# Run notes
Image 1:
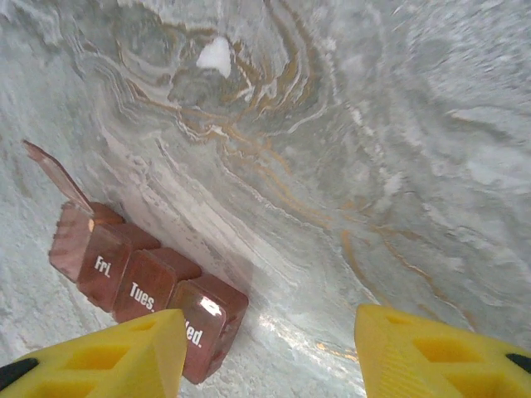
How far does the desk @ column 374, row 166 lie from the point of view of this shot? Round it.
About 13 centimetres from the camera.
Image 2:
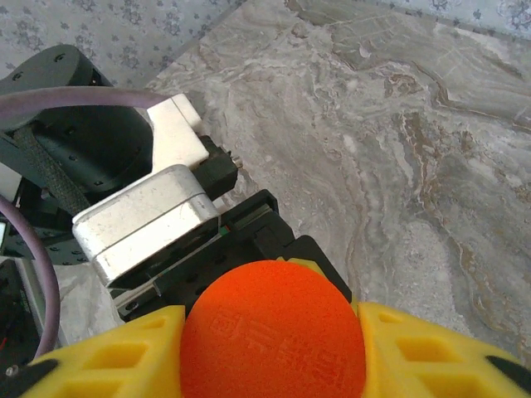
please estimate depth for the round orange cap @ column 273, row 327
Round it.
Approximately 8 centimetres.
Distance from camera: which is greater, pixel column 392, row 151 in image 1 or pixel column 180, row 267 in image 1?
Pixel column 180, row 267 in image 1 is further.
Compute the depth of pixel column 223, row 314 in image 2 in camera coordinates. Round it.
Roughly 8 centimetres.
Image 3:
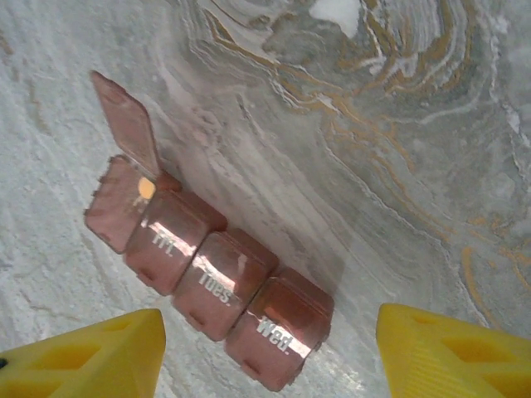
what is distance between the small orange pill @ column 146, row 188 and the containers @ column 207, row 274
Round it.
Looks like 4 centimetres.
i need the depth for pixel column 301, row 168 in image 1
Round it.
About 14 centimetres from the camera.
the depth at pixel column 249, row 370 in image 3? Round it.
It's roughly 12 centimetres from the lens.
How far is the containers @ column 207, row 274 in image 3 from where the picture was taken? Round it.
Looks like 13 centimetres.
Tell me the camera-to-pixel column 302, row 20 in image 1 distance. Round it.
Close to 14 centimetres.
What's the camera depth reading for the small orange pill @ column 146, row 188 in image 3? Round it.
Maybe 14 centimetres.
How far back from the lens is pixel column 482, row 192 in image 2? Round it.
It's about 35 centimetres away.
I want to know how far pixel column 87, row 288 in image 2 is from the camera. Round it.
The camera is 45 centimetres from pixel column 87, row 288 in image 2.
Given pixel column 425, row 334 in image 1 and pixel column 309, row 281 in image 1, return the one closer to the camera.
Closer: pixel column 425, row 334 in image 1
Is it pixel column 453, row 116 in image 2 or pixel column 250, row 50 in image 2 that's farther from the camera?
Looks like pixel column 250, row 50 in image 2.
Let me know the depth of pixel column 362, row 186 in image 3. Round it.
It's roughly 13 centimetres from the lens.
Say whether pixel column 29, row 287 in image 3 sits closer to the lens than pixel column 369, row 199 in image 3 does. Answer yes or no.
no
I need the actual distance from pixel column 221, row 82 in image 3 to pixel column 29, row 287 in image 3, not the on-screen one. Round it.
About 17 centimetres apart.
